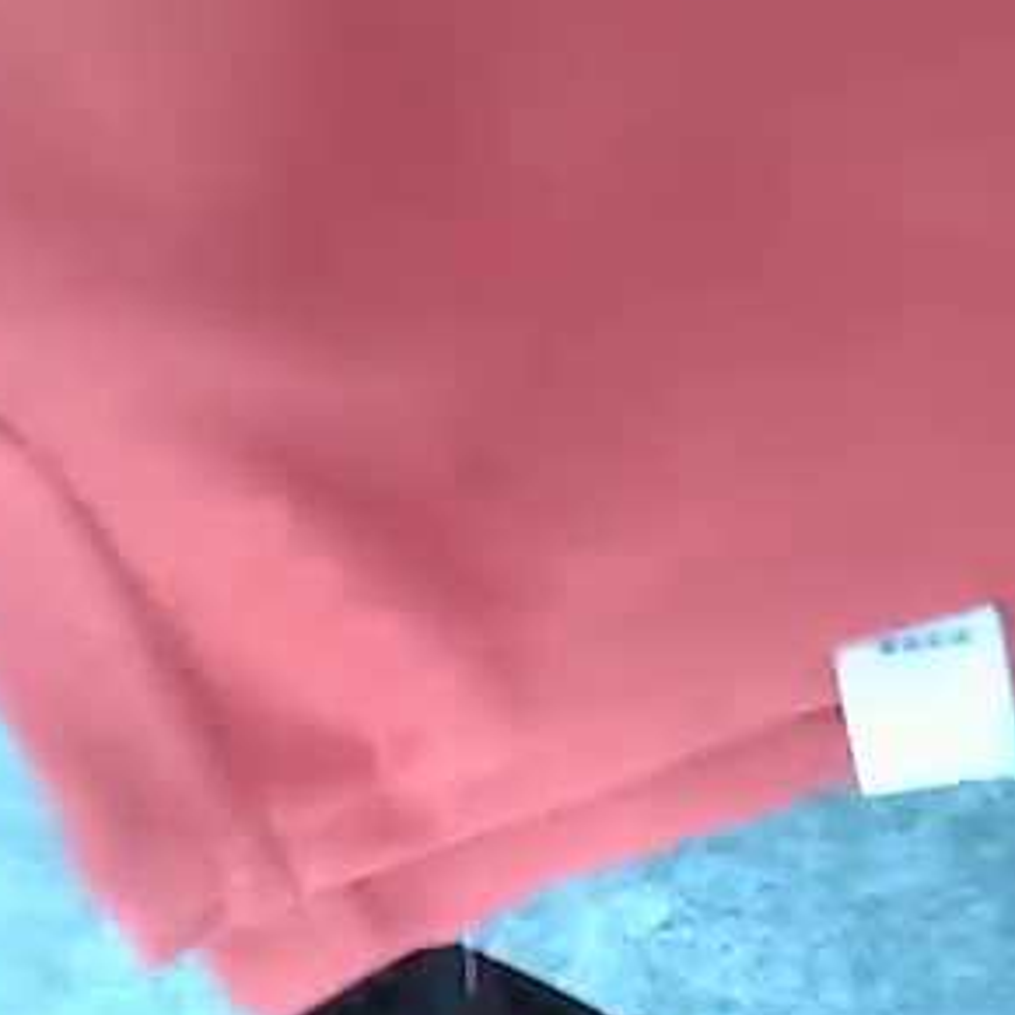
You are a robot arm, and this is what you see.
<question>If you stretched a string from the shirt located at <673, 309> straight to the white tag located at <925, 705>, how long would it be? Give it in centimetres. Use a full sentence.</question>
<answer>A string stretched from the shirt located at <673, 309> to the white tag located at <925, 705> would measure 4.8 cm.</answer>
<question>How wide does the hand have to open to take the white tag located at <925, 705>? Give it in centimetres. Use a full sentence.</question>
<answer>The width across the white tag located at <925, 705> works out to 1.7 cm.</answer>
<question>depth from camera for the white tag located at <925, 705>
Give it in centimetres. Use a full sentence.</question>
<answer>The depth of the white tag located at <925, 705> is 16.0 cm.</answer>
